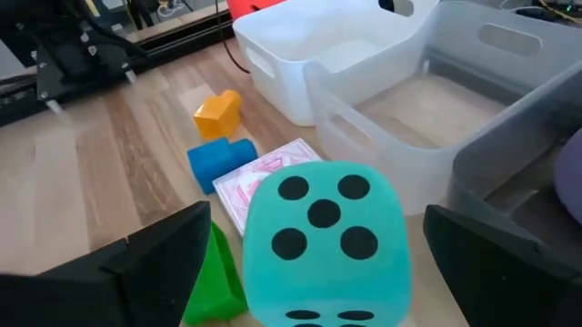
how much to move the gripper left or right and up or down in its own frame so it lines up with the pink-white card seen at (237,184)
5.6 centimeters to the left, 4.9 centimeters down.
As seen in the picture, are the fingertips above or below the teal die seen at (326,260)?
Above.
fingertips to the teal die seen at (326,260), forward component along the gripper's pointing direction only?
1.3 centimeters.
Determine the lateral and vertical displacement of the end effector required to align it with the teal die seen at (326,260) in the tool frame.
0.5 centimeters to the right, 3.0 centimeters down.
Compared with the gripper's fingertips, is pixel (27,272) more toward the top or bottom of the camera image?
Bottom.
